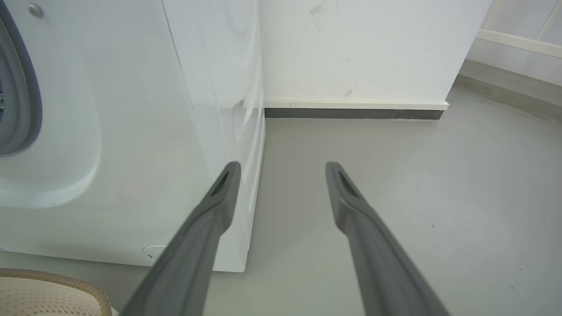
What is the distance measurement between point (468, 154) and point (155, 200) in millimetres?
900

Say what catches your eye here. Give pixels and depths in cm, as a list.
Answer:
- dark skirting [351, 113]: 83.3 cm

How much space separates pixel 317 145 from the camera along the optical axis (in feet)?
2.441

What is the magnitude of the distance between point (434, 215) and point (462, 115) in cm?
58.8

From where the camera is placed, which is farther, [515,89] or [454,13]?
[515,89]

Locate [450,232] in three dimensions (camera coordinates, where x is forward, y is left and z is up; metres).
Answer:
(0.499, -0.407, -0.184)

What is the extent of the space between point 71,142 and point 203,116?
0.162 m

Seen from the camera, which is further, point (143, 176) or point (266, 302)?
point (266, 302)

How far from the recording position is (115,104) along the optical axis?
0.169 m

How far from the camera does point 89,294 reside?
11.12 inches

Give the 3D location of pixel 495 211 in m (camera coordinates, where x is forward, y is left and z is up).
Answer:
(0.537, -0.565, -0.147)

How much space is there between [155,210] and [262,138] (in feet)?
1.460

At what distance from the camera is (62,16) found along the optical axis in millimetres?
142

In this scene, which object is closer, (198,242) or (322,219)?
(198,242)

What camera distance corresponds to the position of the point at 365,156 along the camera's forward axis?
697 millimetres

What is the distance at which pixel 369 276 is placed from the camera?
0.065m

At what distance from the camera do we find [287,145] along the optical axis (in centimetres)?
74.7

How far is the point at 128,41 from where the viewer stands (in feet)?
0.449
